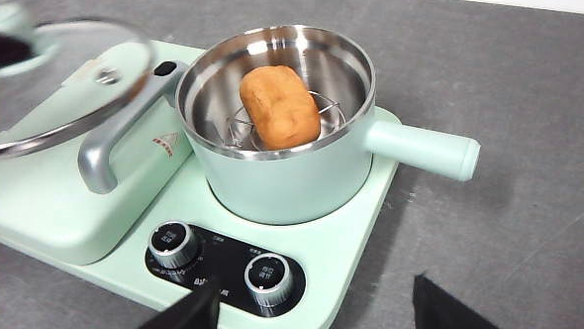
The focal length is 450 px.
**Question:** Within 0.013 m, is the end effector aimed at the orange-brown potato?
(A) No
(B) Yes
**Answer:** A

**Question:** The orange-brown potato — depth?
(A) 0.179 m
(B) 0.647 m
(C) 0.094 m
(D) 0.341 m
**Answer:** D

